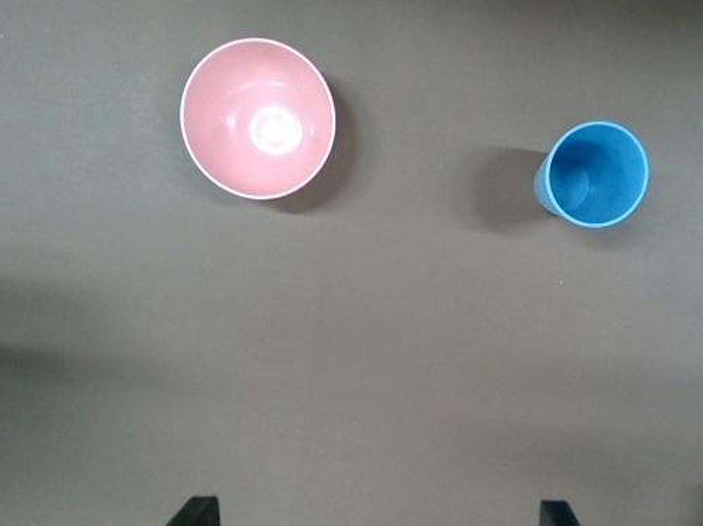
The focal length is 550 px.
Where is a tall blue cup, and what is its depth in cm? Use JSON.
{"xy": [594, 173], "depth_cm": 52.4}
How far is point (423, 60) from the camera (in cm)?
52.2
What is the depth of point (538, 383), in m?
0.574
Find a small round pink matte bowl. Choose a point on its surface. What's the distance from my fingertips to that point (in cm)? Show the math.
Where the fingertips would meet: pixel (384, 512), depth ≈ 16.4 cm
Small round pink matte bowl: pixel (258, 112), depth ≈ 51.5 cm
Forward = object depth − fingertip depth = 51.5 − 16.4 = 35.1 cm
Right of the fingertips ≈ -14.3 cm
Down from the fingertips ≈ -25.0 cm
Total distance = √(forward² + right² + down²) = √(35.1² + (-14.3)² + (-25.0)²) = 45.4 cm
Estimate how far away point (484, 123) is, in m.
0.532
